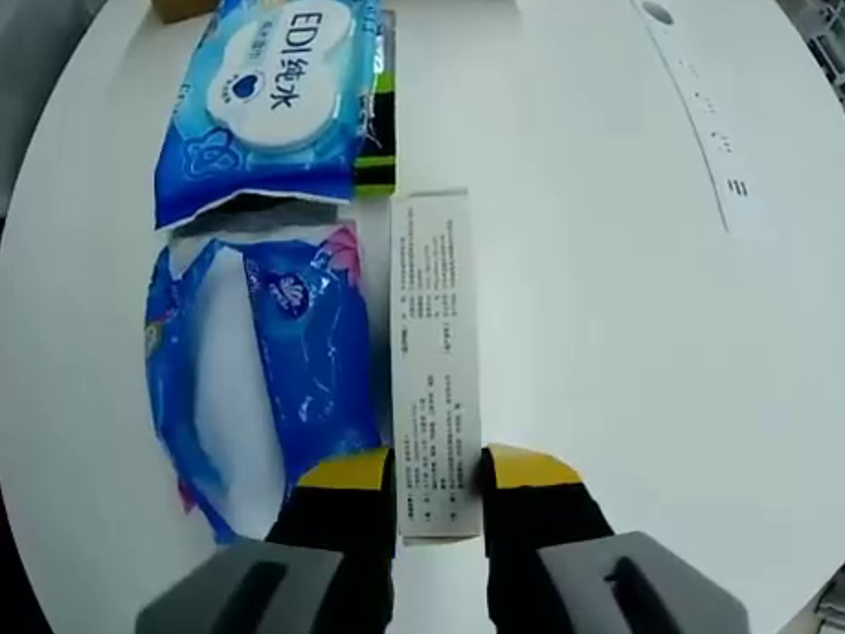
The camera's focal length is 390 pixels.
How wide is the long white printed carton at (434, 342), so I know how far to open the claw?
27 millimetres

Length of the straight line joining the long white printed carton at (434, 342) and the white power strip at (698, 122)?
296 millimetres

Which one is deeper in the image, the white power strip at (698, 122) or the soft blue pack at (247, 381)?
the white power strip

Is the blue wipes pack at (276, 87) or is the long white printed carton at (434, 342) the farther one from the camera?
the blue wipes pack

